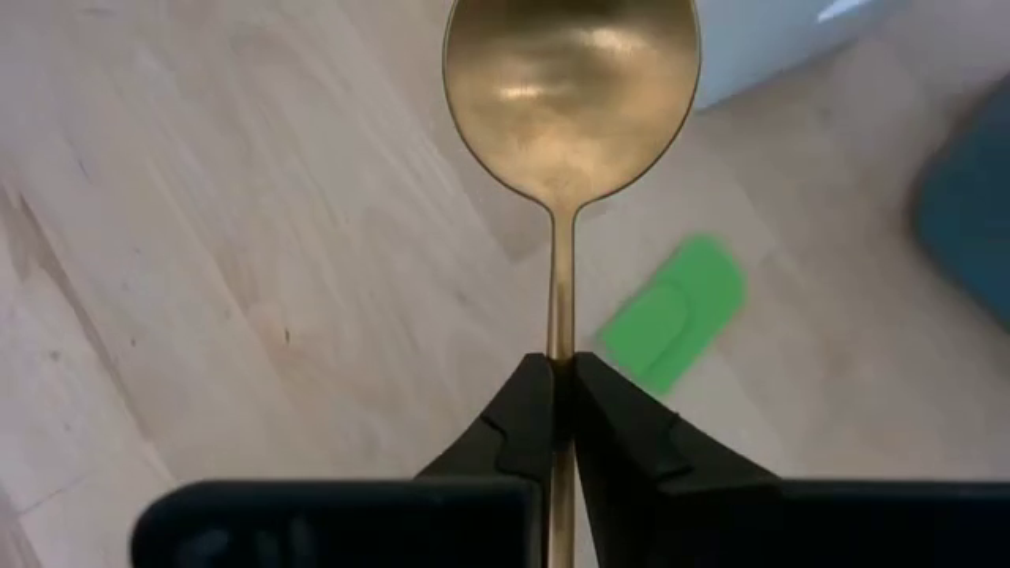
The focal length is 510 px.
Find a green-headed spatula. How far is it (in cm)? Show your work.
Pixel: (671, 316)
Endpoints: (643, 285), (709, 344)
Size in pixels = √((709 − 643)² + (344 − 285)²) = 89 px
True size ≈ 3.3 cm
Distance from the camera = focal length × true size / size in pixels = 510 × 3.3 / 89 = 18.9 cm
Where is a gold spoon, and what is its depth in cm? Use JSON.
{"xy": [572, 87], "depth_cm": 11.0}
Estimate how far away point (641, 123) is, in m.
0.112
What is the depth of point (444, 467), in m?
0.061
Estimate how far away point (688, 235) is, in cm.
20.2
